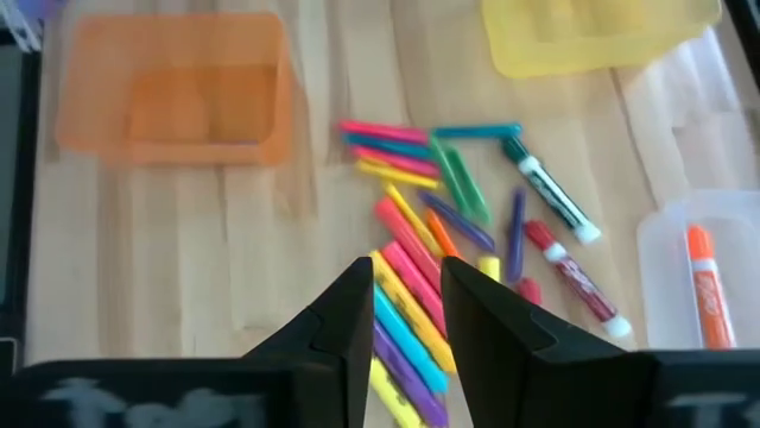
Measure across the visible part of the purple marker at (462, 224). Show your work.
True size ≈ 8.6 cm
Edges: (419, 190), (494, 249)
Size in pixels = sqrt((494 - 419)^2 + (249 - 190)^2) = 95 px
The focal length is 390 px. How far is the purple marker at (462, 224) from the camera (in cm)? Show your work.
Depth = focal length * true size / size in pixels = 390 * 8.6 / 95 = 35.3 cm
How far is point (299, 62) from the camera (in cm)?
39.8
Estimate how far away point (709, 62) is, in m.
0.39
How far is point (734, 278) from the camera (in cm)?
34.0
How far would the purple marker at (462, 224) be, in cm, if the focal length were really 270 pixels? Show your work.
Depth = focal length * true size / size in pixels = 270 * 8.6 / 95 = 24.4 cm
